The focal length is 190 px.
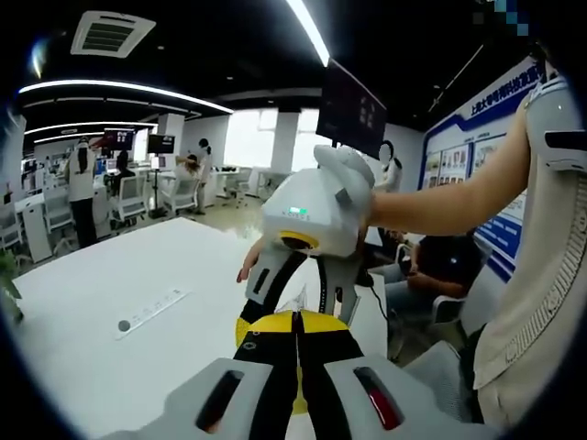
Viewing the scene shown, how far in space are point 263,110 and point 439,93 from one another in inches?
176.97

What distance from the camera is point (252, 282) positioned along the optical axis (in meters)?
0.174

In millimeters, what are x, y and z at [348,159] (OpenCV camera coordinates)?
(33, -40, 118)

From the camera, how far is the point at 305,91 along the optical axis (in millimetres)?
3596

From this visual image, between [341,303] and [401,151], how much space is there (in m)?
4.827

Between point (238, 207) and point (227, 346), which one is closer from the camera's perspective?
point (227, 346)

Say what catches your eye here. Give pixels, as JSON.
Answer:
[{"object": "wrapped block", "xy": [298, 301]}]

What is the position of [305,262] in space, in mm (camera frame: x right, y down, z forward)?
(36, 176, 799)

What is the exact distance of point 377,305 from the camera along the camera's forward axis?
558mm

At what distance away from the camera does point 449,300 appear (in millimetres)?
762

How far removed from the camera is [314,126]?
4632mm

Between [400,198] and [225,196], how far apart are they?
15.397 feet

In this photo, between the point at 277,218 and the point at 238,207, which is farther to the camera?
the point at 238,207

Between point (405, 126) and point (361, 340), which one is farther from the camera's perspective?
point (405, 126)

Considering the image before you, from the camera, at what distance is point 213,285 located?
551 mm

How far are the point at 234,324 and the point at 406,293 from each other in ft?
3.103

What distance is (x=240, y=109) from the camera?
5033 millimetres

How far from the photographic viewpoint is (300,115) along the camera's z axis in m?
4.645
